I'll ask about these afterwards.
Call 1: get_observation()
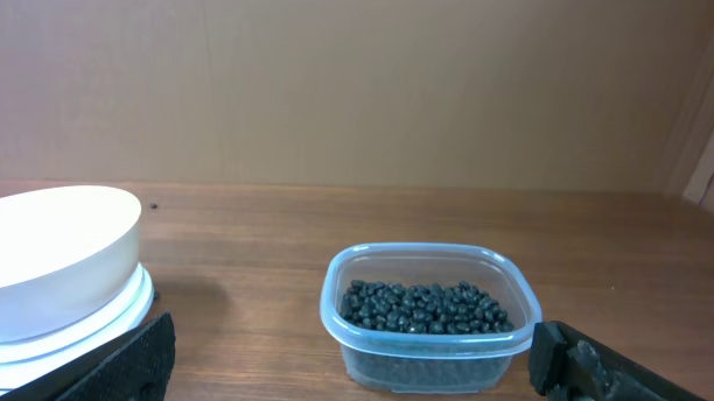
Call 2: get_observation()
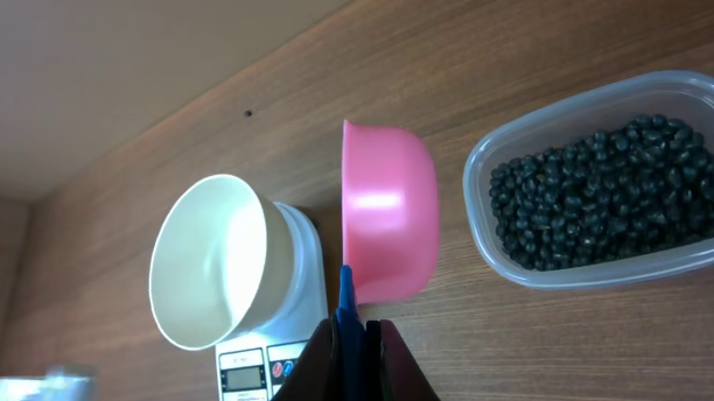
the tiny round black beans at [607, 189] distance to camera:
24.0 cm.
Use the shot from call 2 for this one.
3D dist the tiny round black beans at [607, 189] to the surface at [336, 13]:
41.0 cm.
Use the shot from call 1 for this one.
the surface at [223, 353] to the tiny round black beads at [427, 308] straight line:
17.9 cm.
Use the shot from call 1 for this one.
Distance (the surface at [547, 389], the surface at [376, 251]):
25.4 cm.
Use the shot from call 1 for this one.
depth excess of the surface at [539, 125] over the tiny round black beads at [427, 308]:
30.2 cm.
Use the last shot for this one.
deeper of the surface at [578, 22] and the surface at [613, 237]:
The surface at [578, 22].
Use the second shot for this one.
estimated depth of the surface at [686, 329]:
24.6 cm.
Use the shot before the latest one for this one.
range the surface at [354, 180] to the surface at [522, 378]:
40.5 cm.
